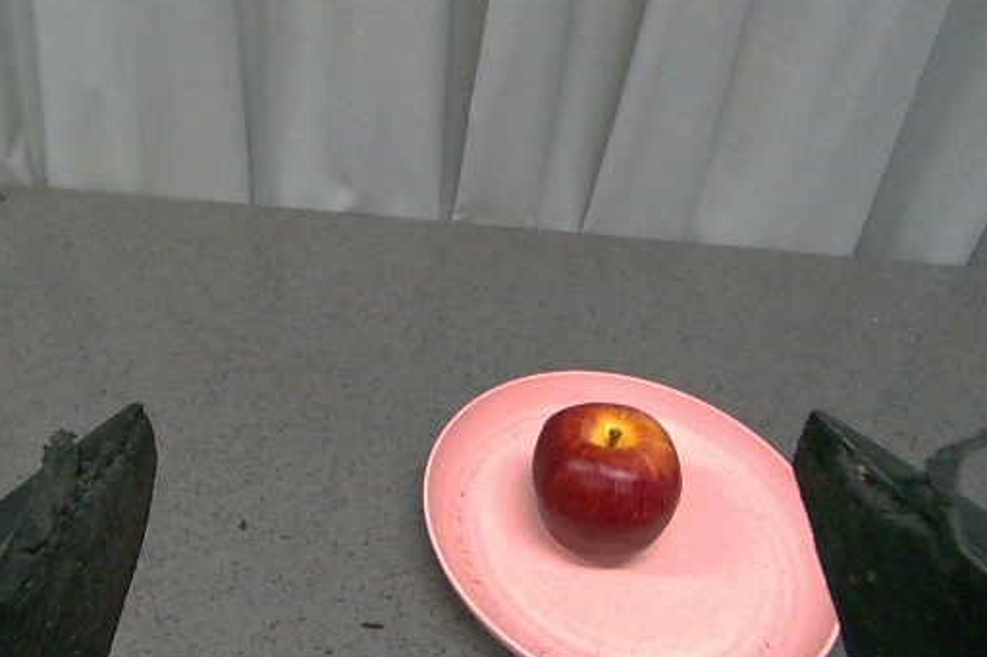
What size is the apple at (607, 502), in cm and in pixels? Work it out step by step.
True size ≈ 8.3 cm
Opposite edges: (607, 403), (607, 563)
Size in the image = 563 − 403 = 160 px
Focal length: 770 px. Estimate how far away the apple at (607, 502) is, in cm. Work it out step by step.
Depth = focal length × true size / size in the image = 770 × 8.3 / 160 = 39.9 cm
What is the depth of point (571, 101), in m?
0.687
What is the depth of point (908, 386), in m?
0.580
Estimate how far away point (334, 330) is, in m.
0.595
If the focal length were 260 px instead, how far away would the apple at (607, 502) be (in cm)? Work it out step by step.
Depth = focal length × true size / size in the image = 260 × 8.3 / 160 = 13.5 cm
